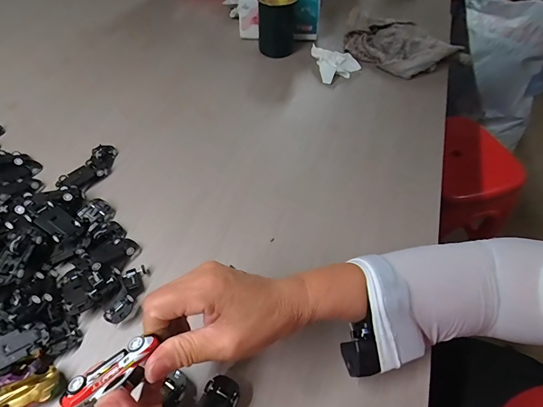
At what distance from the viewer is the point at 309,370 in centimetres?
31.0

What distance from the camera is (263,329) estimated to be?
238mm

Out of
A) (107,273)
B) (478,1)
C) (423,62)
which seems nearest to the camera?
(107,273)

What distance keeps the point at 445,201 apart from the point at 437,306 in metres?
0.573

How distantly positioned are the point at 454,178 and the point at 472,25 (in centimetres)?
50.4

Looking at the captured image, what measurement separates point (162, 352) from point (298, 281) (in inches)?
4.62

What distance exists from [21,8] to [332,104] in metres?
0.931

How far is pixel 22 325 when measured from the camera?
31.5 centimetres

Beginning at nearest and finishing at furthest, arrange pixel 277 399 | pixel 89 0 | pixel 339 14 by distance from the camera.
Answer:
pixel 277 399 → pixel 339 14 → pixel 89 0

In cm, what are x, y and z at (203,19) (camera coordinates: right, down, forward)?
(-15.6, -42.4, 75.7)

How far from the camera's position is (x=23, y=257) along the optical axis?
346 millimetres

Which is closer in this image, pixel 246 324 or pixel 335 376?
pixel 246 324

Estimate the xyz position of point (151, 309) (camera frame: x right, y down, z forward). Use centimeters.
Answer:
(-8.2, 7.3, 22.5)

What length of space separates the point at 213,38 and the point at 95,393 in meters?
0.733

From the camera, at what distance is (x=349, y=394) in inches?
11.82

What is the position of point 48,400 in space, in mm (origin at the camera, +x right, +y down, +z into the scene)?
(-198, 175, 291)

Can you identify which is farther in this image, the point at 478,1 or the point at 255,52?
the point at 478,1

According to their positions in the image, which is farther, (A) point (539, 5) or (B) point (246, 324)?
(A) point (539, 5)

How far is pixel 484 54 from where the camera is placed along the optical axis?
0.954m

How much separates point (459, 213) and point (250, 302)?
75.7cm

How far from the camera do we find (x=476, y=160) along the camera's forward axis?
851 millimetres

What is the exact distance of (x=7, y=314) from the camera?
318mm

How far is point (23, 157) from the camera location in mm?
471
